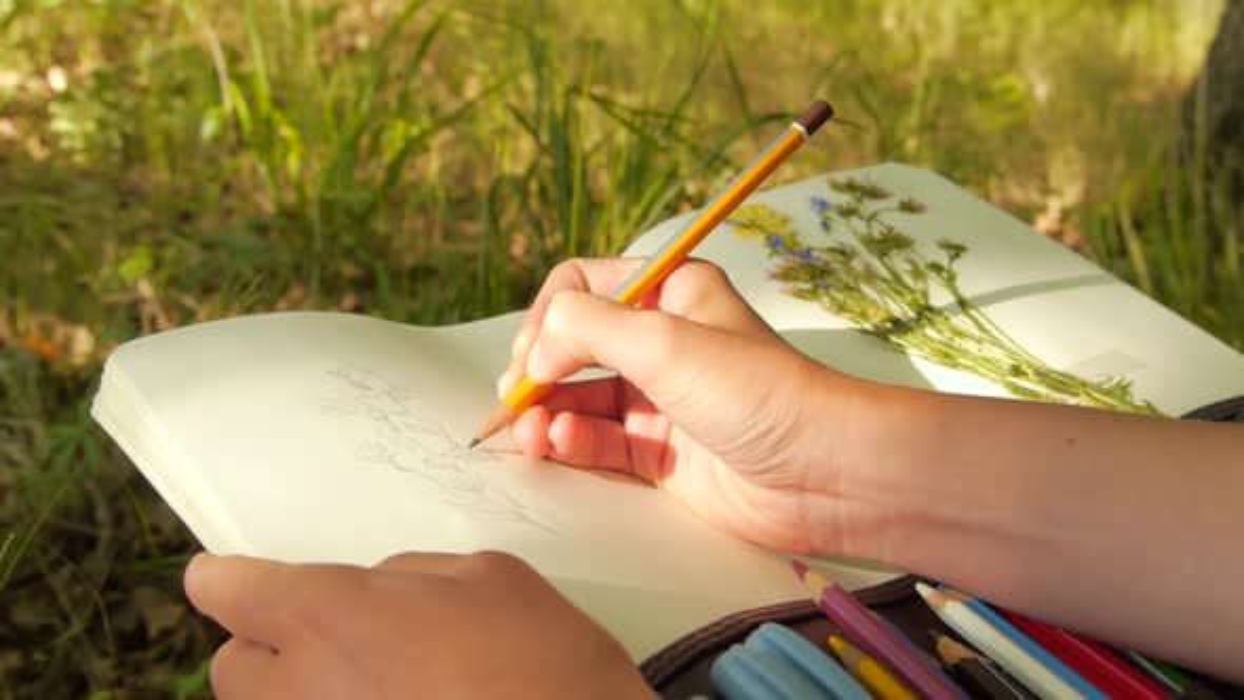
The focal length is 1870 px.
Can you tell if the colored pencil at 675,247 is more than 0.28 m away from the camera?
Yep
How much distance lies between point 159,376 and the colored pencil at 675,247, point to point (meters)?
0.170
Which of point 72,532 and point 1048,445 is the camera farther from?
point 72,532
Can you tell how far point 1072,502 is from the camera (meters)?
0.536
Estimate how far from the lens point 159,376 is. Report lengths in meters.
0.594
